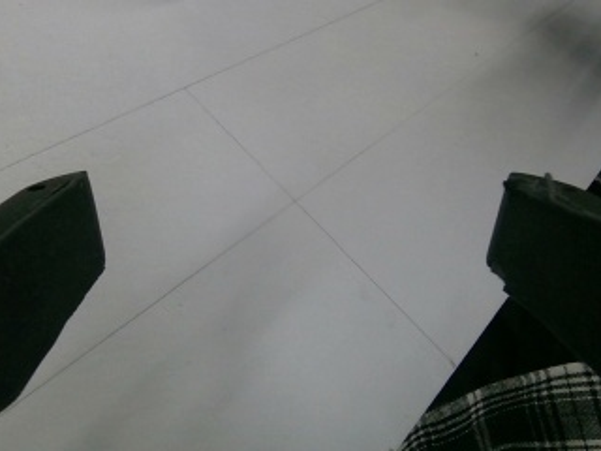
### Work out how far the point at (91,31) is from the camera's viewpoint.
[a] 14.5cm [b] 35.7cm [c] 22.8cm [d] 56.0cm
c

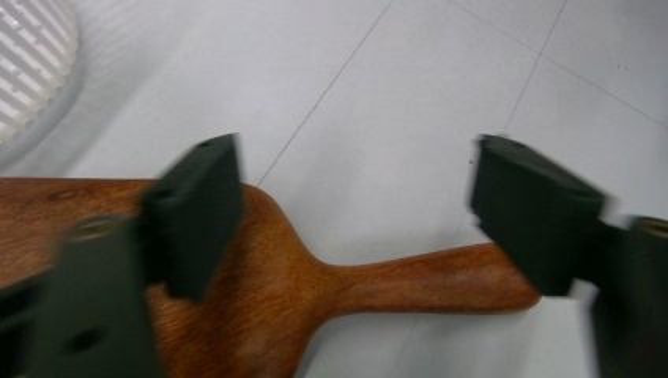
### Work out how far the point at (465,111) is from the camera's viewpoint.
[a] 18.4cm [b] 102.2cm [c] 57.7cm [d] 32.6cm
a

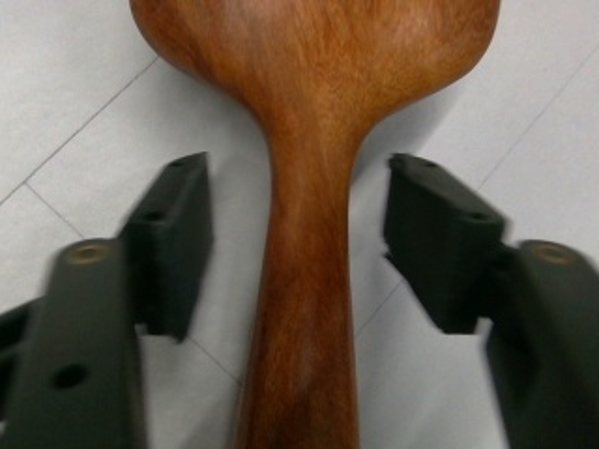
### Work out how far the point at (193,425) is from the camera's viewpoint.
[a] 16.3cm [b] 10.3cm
b

